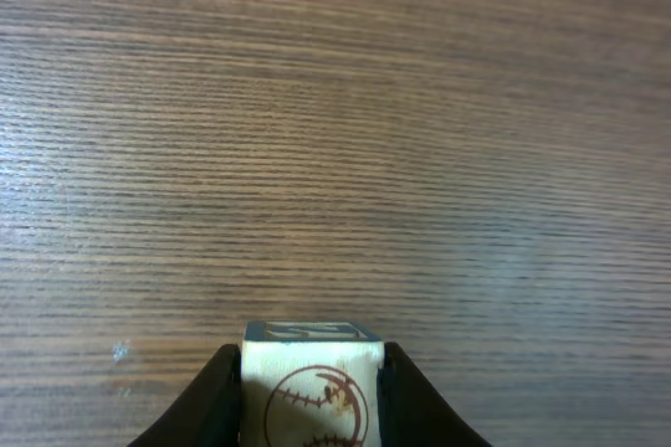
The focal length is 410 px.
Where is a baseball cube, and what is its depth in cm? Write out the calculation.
Pixel: (313, 360)
Endpoints: (241, 384), (375, 384)
Span in the image = 375 − 241 = 134 px
Physical span ≈ 2.7 cm
Depth = focal length × physical span ÷ span in the image = 410 × 2.7 ÷ 134 = 8.3 cm
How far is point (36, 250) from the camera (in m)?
0.12
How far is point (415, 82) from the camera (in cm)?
14.2
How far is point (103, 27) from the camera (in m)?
0.12
